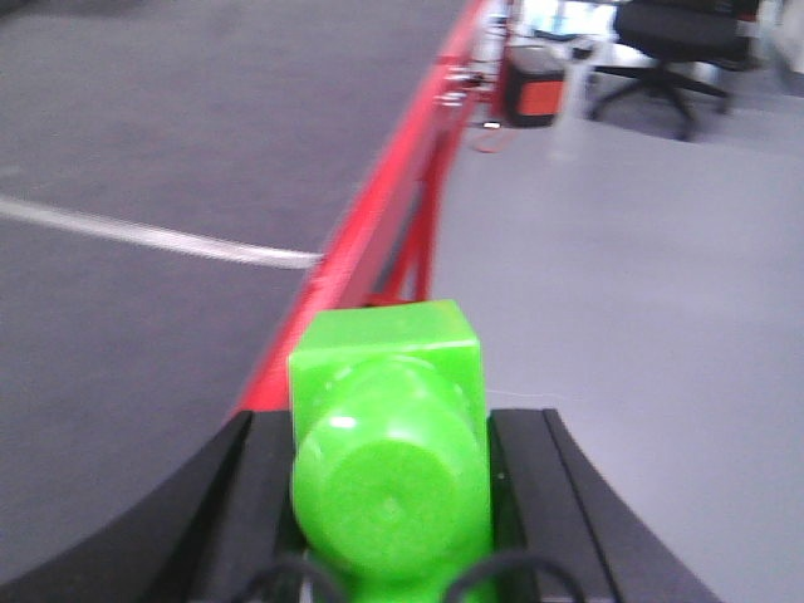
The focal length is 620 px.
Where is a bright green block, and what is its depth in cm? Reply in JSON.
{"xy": [387, 466], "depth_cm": 8.8}
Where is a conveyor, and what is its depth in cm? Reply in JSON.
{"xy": [152, 151], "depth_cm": 84.4}
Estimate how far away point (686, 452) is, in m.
1.445
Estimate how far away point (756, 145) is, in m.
2.594
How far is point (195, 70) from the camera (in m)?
1.058
